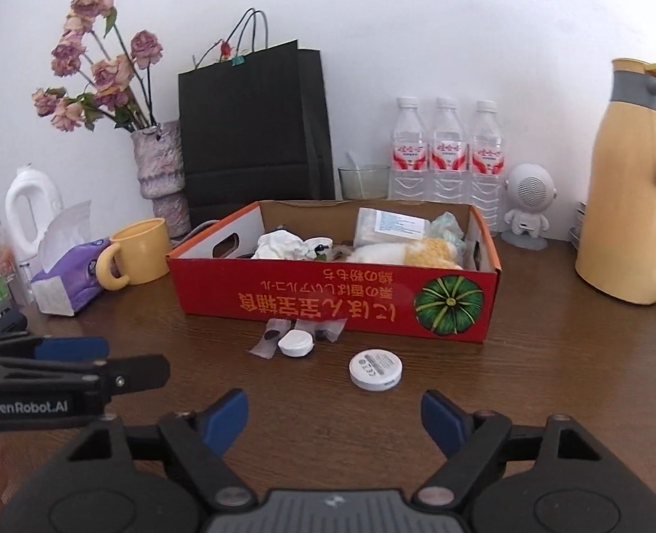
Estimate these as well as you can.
Operator: The spot at pixel <121, 91> — depth? No need to be exact. Spell it out.
Robot: Forty-nine centimetres.
Operator: What's the 3D distance the spot at pixel <194, 150> to the spot at pixel <121, 91>? No need to be exact. Spell it out.
Robot: Nineteen centimetres.
Operator: what depth is the spot at pixel <428, 282> at
No need to be exact. Spell it out.
Robot: Twenty-seven centimetres.
